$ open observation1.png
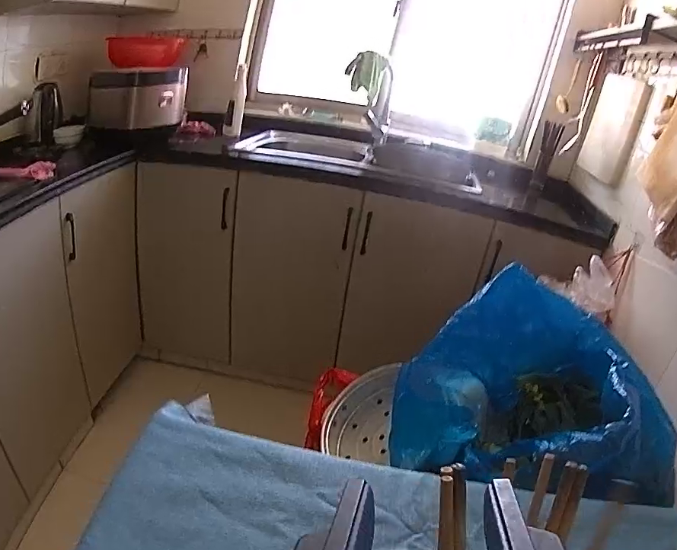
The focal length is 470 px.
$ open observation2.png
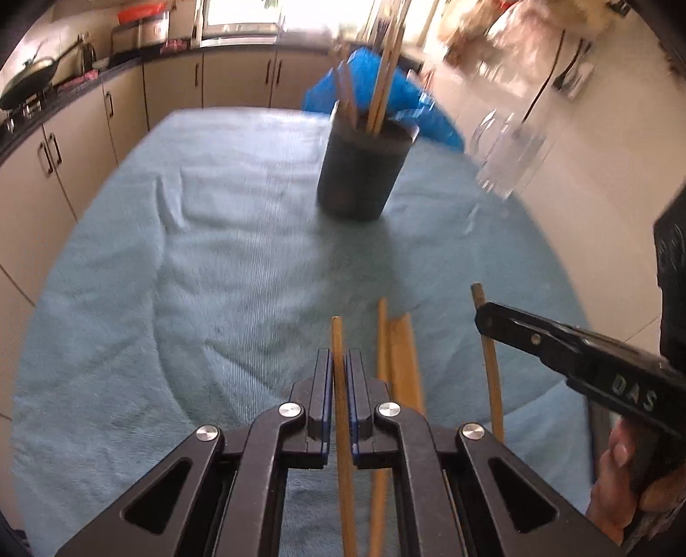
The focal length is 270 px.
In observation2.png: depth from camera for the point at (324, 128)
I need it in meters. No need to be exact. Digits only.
0.4
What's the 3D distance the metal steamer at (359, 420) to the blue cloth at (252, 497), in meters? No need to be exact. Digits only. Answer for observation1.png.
0.4
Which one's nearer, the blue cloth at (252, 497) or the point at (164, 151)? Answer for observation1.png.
blue cloth at (252, 497)
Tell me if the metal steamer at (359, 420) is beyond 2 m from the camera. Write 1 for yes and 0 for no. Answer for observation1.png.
0
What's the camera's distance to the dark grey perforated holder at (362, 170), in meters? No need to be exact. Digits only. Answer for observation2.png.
0.2
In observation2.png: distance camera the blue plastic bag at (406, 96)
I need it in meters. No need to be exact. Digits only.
0.6
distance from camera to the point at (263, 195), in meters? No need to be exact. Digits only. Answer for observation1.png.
1.3
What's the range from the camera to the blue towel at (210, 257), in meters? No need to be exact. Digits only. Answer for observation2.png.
0.2
